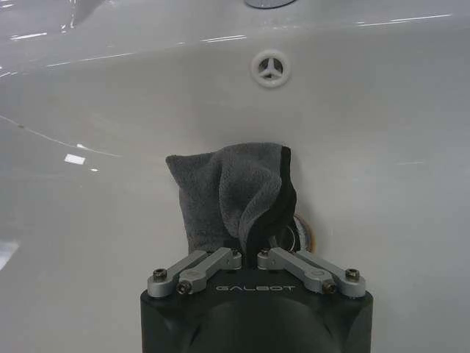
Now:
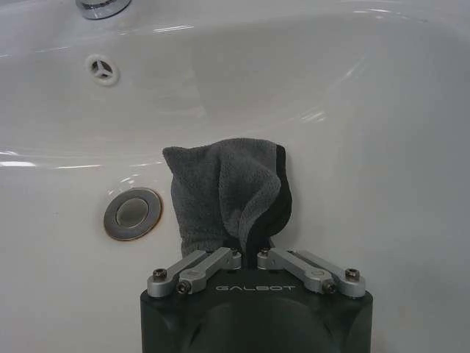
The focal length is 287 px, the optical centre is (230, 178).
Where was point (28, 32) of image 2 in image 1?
[182, 22]
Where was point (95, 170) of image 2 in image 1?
hidden
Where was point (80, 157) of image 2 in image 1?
hidden
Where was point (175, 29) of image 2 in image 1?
[384, 22]
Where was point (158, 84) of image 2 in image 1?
[335, 91]
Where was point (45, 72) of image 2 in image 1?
[200, 68]
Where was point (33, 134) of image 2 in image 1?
[163, 137]
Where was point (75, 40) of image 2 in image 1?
[247, 32]
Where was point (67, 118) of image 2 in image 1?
[208, 123]
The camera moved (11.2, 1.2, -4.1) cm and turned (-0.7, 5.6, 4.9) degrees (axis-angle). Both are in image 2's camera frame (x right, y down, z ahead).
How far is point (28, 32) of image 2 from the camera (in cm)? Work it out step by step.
Match in image 1: (182, 22)
Lens distortion: small
With the camera's turn undone = (182, 22) rotated by (0.7, -5.6, -4.9) degrees = (138, 20)
Disparity in x = 138 - 28 = 110 px
Pixels from centre = 138 - 230 = -92 px
Depth = (focal length × move right - pixels from centre × move ahead) / disparity = (287 × 11.2 - (-92) × (-4.1)) / 110 = (3214.4 - 377.2) / 110 = 2837.2 / 110 = 25.8 cm
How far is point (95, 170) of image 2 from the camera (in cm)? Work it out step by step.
Match in image 1: hidden, so can't triangulate
Depth ≈ 29.3 cm
